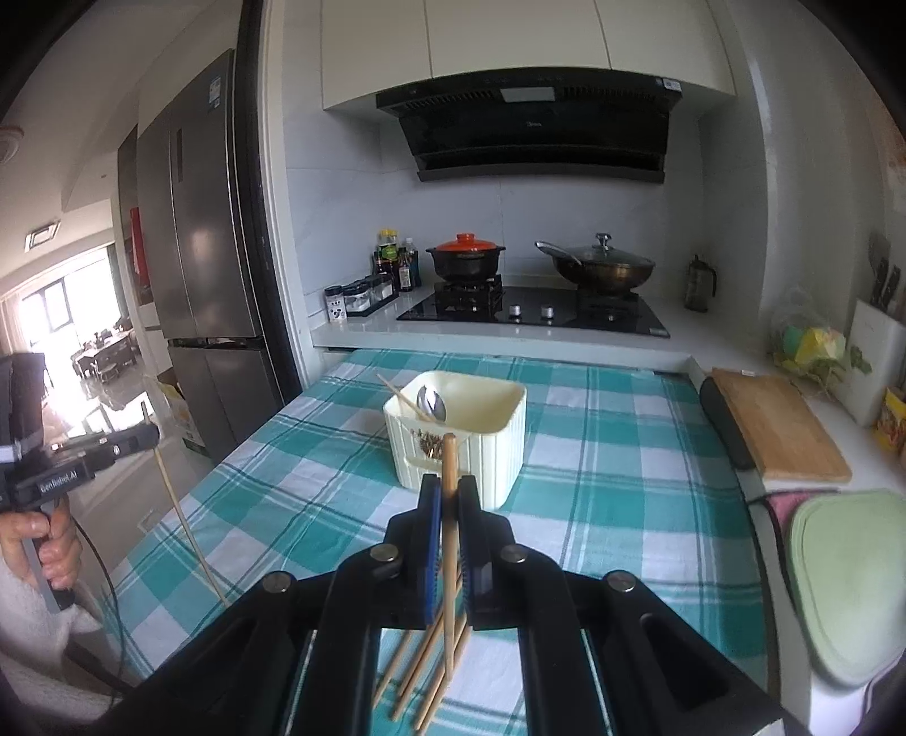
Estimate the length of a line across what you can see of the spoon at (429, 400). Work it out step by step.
Actual size ≈ 4.9 cm
Endpoints: (418, 393), (446, 412)
Size in the image = √((446 - 418)² + (412 - 393)²) = 34 px
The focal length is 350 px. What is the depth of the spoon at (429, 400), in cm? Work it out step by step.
Depth = focal length × actual size / size in the image = 350 × 4.9 / 34 = 50.4 cm
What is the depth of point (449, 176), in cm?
108.4
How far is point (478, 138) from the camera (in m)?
0.925
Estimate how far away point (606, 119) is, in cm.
73.6
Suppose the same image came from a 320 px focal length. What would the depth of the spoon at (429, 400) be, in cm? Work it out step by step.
Depth = focal length × actual size / size in the image = 320 × 4.9 / 34 = 46.1 cm
